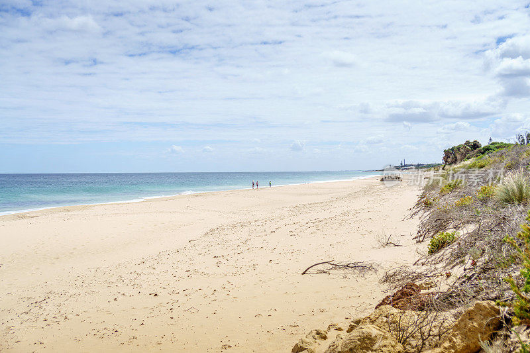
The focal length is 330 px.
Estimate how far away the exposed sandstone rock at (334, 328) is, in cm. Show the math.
Edge pixels: (326, 329), (343, 328)
Physical span ≈ 22.1 cm
Apparent span = √((343 − 326)² + (329 − 328)²) = 17 px
Depth = focal length × physical span ÷ apparent span = 330 × 22.1 ÷ 17 = 429.0 cm
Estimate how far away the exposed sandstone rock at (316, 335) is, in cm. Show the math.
Edge pixels: (306, 335), (327, 337)
Physical span ≈ 25.7 cm
Apparent span = √((327 − 306)² + (337 − 335)²) = 21 px
Depth = focal length × physical span ÷ apparent span = 330 × 25.7 ÷ 21 = 403.9 cm
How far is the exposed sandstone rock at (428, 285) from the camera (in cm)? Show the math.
Edge pixels: (419, 288), (435, 282)
Physical span ≈ 22.9 cm
Apparent span = √((435 − 419)² + (288 − 282)²) = 17 px
Depth = focal length × physical span ÷ apparent span = 330 × 22.9 ÷ 17 = 444.5 cm
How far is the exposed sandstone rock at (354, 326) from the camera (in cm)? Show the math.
Edge pixels: (346, 331), (362, 317)
Physical span ≈ 25.1 cm
Apparent span = √((362 − 346)² + (331 − 317)²) = 21 px
Depth = focal length × physical span ÷ apparent span = 330 × 25.1 ÷ 21 = 394.4 cm
